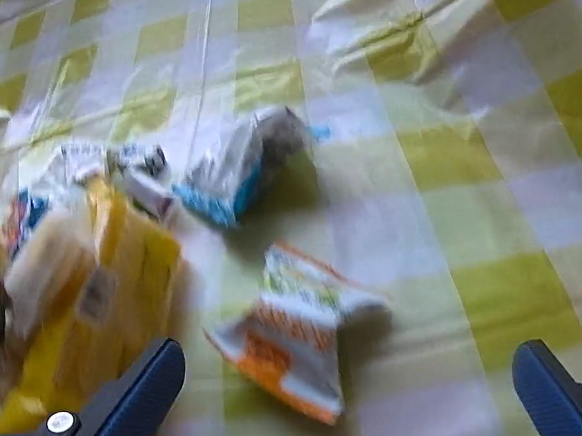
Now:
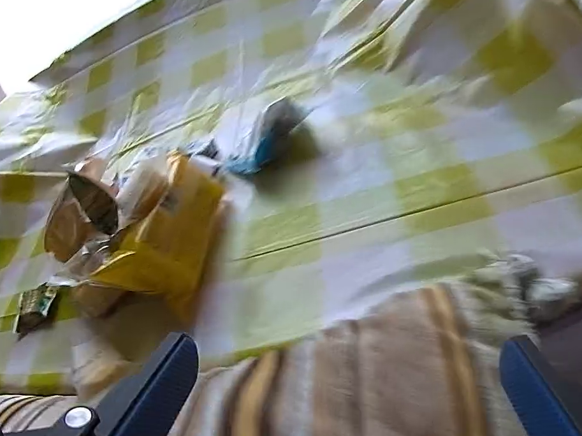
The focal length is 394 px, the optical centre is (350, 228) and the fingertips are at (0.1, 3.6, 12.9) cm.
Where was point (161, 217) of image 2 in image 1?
[84, 334]
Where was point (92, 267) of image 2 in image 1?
out of view
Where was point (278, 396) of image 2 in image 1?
out of view
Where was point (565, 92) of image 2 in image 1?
out of view
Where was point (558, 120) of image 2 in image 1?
out of view
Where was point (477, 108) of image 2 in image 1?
[542, 164]
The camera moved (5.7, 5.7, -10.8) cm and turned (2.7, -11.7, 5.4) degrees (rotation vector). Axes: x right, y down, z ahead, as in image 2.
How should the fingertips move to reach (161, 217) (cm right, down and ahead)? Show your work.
Same point in image 1: (84, 334)
Lens distortion: too large to triangulate
Depth by eye ≈ 23.5 cm
Right of the camera ≈ -12.3 cm
Down from the camera ≈ -0.7 cm
From the fingertips = (right, down, depth) - fingertips = (-12.3, -0.7, 23.5) - (0.1, 3.6, 12.9) = (-12.4, -4.3, 10.6) cm
Between the fingers? no
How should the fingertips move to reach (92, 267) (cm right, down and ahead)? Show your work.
Same point in image 1: out of view, so can't triangulate
Depth by eye ≈ 22.8 cm
Right of the camera ≈ -17.8 cm
Down from the camera ≈ 2.7 cm
From the fingertips = (right, down, depth) - fingertips = (-17.8, 2.7, 22.8) - (0.1, 3.6, 12.9) = (-17.9, -0.9, 9.9) cm
Between the fingers? no
